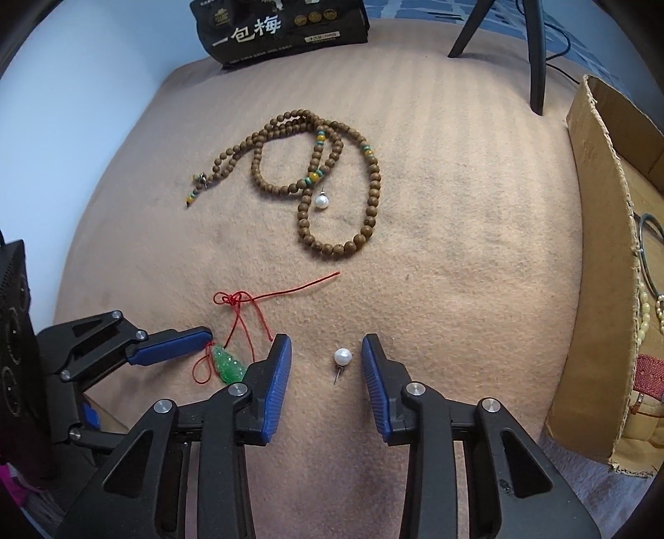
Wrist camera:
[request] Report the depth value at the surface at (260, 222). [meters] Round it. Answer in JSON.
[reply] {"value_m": 0.17}
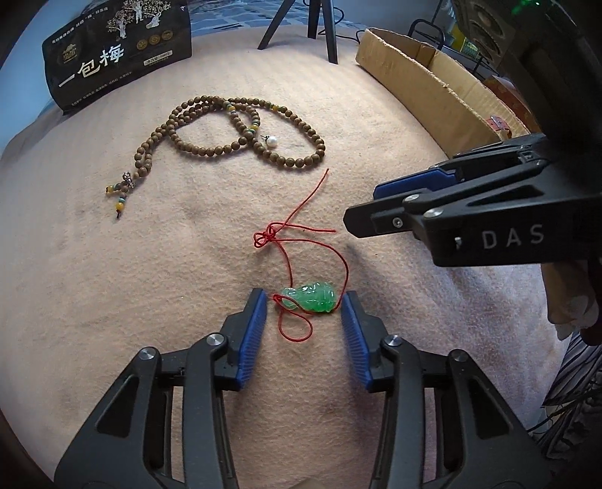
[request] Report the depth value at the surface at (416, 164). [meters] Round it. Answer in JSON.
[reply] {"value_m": 0.18}
